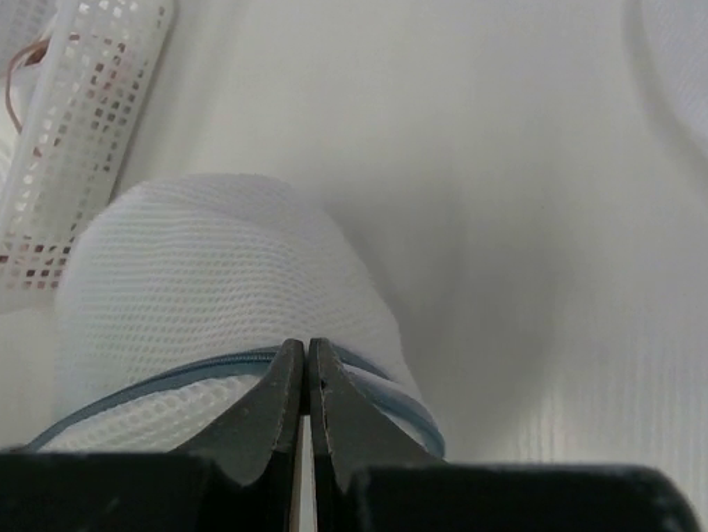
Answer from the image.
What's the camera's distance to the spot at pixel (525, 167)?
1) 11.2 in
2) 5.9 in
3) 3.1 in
1
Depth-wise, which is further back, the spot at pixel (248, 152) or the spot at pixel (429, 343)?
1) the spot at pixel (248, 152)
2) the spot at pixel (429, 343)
1
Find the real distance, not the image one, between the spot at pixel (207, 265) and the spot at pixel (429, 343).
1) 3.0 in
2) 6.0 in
2
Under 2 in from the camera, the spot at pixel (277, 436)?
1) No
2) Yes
1
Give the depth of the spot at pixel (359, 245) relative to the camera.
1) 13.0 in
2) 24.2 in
1
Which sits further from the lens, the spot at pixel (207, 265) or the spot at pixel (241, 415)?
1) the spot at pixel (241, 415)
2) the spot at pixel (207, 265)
2
